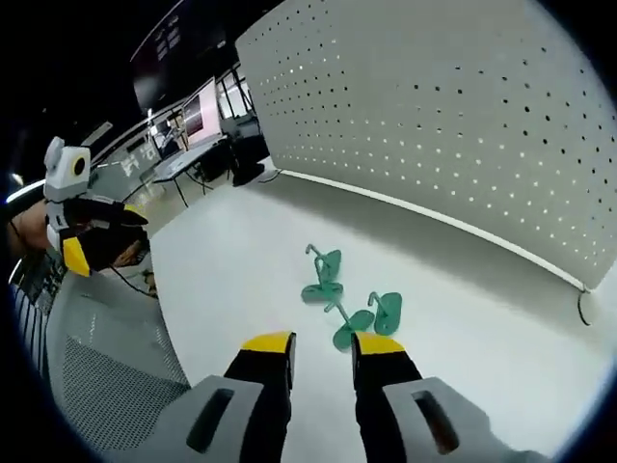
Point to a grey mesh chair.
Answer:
(93,386)

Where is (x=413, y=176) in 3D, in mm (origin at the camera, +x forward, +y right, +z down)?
(252, 126, -84)

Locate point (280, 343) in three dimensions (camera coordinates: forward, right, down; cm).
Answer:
(8.6, -1.9, 5.0)

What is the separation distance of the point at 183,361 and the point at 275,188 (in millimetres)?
375

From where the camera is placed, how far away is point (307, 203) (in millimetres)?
359

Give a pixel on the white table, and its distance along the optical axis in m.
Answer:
(240, 260), 0.283 m

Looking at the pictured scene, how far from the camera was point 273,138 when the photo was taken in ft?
1.383

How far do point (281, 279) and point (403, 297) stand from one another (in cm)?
14.2

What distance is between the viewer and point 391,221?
0.279 m

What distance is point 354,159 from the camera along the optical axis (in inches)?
12.15

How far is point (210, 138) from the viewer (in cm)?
62.8

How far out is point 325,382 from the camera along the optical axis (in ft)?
0.474

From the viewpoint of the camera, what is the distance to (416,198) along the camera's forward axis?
26.8cm

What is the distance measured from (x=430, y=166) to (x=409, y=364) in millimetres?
233

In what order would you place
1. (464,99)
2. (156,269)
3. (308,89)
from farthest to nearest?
(156,269) > (308,89) > (464,99)

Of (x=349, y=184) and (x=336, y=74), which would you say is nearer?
(x=336, y=74)

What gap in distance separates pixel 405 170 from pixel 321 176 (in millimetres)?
182

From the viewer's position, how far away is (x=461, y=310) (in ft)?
0.528

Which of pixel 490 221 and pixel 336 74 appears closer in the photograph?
pixel 490 221

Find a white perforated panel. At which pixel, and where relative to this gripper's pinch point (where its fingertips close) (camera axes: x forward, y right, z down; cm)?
[433, 125], offset (5.7, 11.9, -18.5)
